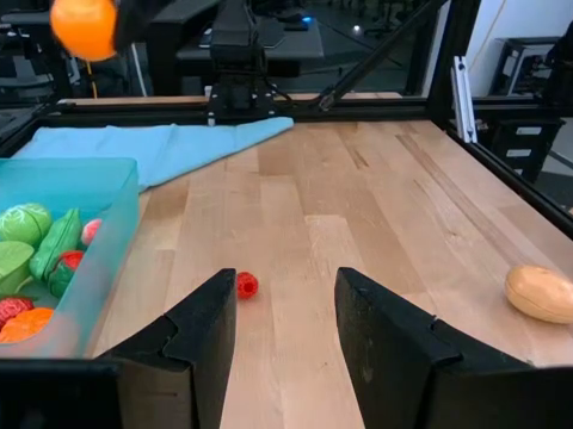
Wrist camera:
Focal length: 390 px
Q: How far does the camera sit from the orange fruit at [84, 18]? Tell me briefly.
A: Maybe 29.0 cm.
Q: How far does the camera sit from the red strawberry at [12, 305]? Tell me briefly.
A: Maybe 29.1 cm.
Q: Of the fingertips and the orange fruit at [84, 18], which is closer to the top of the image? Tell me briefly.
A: The orange fruit at [84, 18] is nearer the top of the image than the fingertips.
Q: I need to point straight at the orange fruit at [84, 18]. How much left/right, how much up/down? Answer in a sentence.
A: Correction is 13.9 cm to the left and 9.9 cm up.
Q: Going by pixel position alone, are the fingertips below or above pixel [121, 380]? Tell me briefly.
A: The fingertips appear above pixel [121, 380] in the photo.
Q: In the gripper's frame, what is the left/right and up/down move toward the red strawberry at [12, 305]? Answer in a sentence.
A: Move 19.3 cm to the left and 10.6 cm down.
